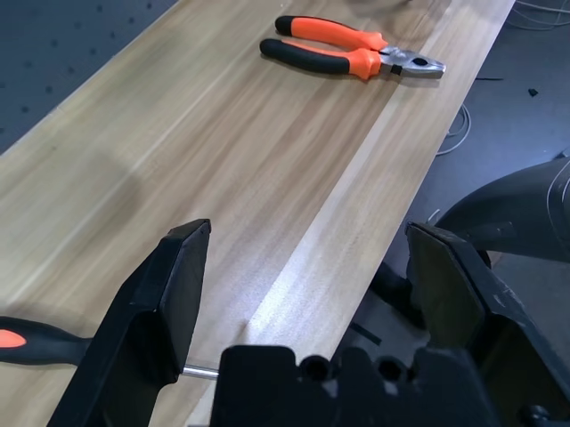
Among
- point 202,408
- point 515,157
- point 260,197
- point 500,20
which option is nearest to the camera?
point 202,408

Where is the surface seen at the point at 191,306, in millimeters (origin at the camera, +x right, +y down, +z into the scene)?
(-27, 28, 105)

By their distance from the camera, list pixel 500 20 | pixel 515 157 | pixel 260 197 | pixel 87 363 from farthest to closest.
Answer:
pixel 515 157, pixel 500 20, pixel 260 197, pixel 87 363

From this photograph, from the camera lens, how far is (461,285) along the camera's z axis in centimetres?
8.8

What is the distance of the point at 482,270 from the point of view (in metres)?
0.089

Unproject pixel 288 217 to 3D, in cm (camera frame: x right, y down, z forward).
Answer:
(0.4, 0.2, 24.3)

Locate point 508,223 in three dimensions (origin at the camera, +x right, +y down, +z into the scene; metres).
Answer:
(0.231, 0.010, 0.356)

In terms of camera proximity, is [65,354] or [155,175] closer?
[65,354]

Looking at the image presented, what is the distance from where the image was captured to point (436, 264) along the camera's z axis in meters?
0.102

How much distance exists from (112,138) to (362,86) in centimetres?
20.6

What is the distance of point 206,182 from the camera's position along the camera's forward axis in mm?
256

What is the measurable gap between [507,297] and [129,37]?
1.154 feet

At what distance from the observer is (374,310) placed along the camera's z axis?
76.7 centimetres

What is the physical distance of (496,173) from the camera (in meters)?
0.929

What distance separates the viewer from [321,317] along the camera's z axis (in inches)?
8.37

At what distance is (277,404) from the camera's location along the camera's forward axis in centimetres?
5.4

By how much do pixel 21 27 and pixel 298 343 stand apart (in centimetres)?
28.1

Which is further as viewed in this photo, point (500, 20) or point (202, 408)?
point (500, 20)

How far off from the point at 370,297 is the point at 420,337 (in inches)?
5.10

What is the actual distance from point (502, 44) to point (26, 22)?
131.9 cm

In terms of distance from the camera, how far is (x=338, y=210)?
0.244m

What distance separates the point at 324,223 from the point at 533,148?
997 mm

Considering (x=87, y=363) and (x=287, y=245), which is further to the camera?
(x=287, y=245)
